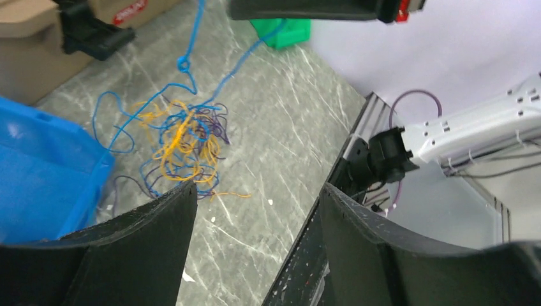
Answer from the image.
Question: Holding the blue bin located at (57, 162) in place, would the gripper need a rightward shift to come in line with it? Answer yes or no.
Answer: no

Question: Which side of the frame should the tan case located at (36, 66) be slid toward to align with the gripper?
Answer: right

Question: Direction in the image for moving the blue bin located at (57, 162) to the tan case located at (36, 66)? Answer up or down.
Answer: up

